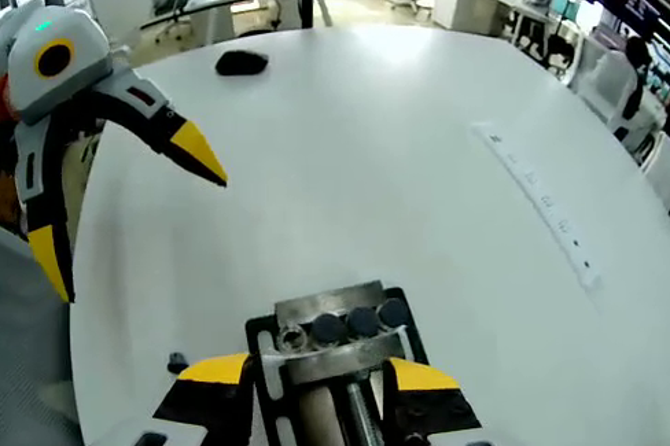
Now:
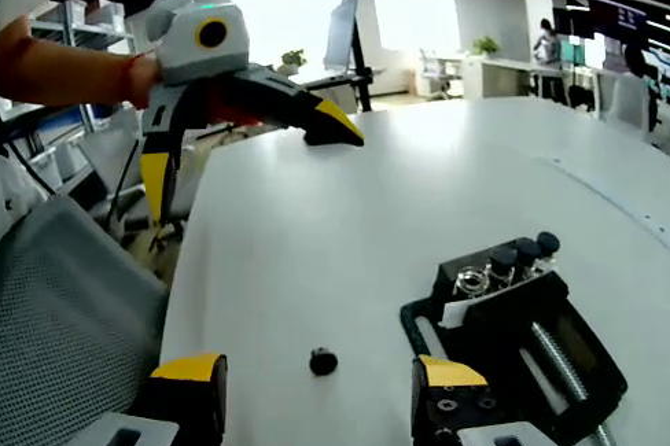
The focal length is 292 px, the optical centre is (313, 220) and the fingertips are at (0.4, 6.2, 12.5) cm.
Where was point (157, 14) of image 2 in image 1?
out of view
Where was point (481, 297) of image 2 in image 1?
[301, 353]
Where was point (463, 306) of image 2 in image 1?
[279, 360]
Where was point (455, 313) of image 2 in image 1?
[269, 365]
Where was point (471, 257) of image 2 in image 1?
[309, 302]
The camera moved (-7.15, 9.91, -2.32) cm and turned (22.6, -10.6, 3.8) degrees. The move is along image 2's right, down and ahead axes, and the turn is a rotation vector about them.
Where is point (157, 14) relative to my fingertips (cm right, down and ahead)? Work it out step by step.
Match in image 1: out of view, so can't triangulate
Estimated depth ≈ 16.1 cm
Right of the camera ≈ -12.2 cm
Down from the camera ≈ -16.2 cm
Offset = (right, down, depth) - fingertips = (-12.2, -16.2, 16.1) - (0.4, 6.2, 12.5) = (-12.6, -22.4, 3.6) cm
Would the fingertips close on that exact spot? no
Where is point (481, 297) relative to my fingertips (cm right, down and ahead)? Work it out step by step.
Match in image 1: (301, 353)
Lens distortion: large, but it has little effect on this depth
Corrected for the turn = (301, 353) rotated by (-22.6, 10.6, -3.8) degrees = (378, 537)
Disparity in y = 537 - 297 = 240 px
Pixels from centre = 537 - 220 = 317 px
Depth = (focal length * move down - pixels from centre * move ahead) / disparity = (292 * 9.91 - 317 * (-2.32)) / 240 = (2893.72 - (-735.44)) / 240 = 3629.16 / 240 = 15.1 cm
Right of the camera ≈ 10.1 cm
Down from the camera ≈ 4.6 cm
Offset = (right, down, depth) - fingertips = (10.1, 4.6, 15.1) - (0.4, 6.2, 12.5) = (9.7, -1.6, 2.6) cm
Would the fingertips close on that exact spot? no
